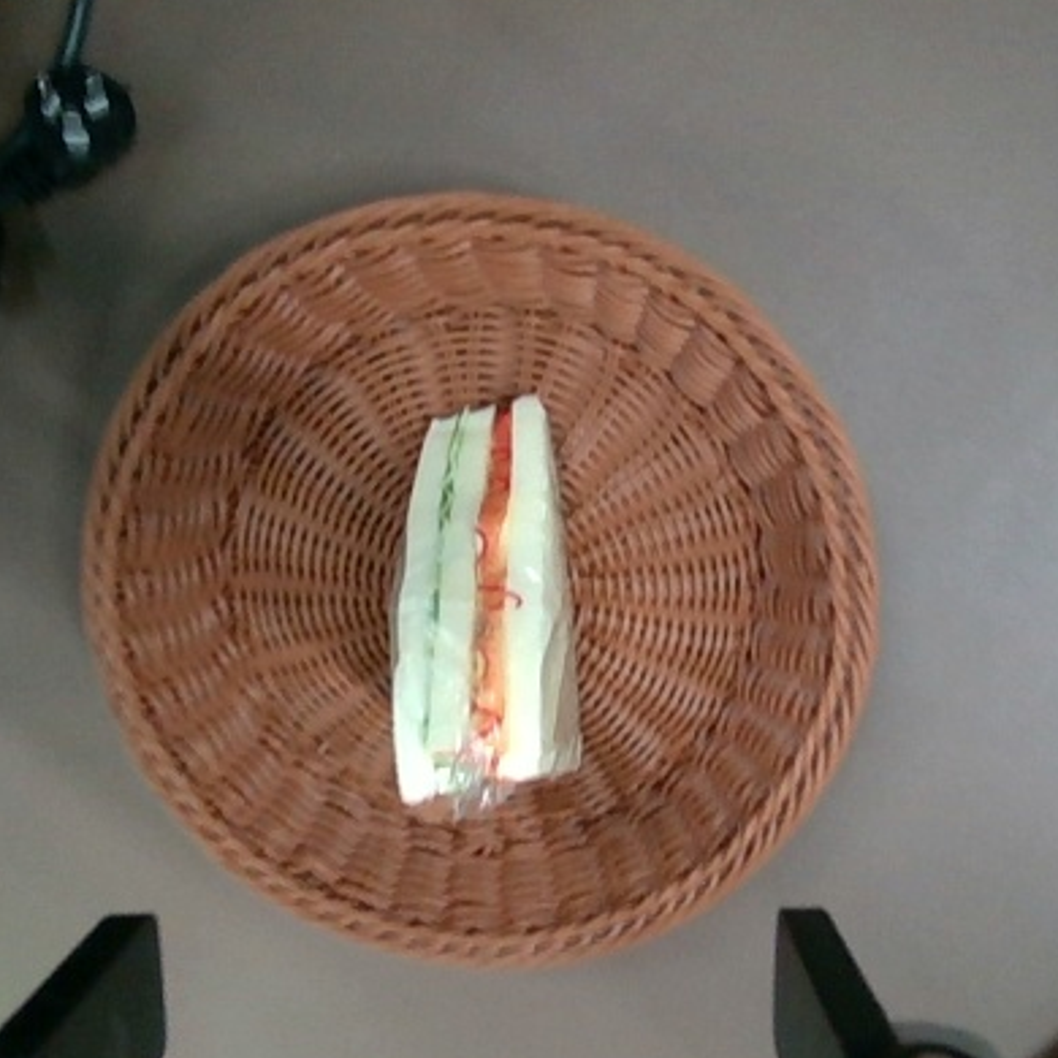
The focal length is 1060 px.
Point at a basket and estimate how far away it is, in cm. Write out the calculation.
Pixel: (714, 568)
Edges: (85, 580), (874, 580)
Size in pixels = 874 - 85 = 789 px
True size ≈ 29.0 cm
Distance = focal length × true size / size in pixels = 1060 × 29.0 / 789 = 39.0 cm
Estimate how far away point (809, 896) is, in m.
0.468
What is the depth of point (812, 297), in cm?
40.9
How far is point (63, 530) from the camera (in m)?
0.442
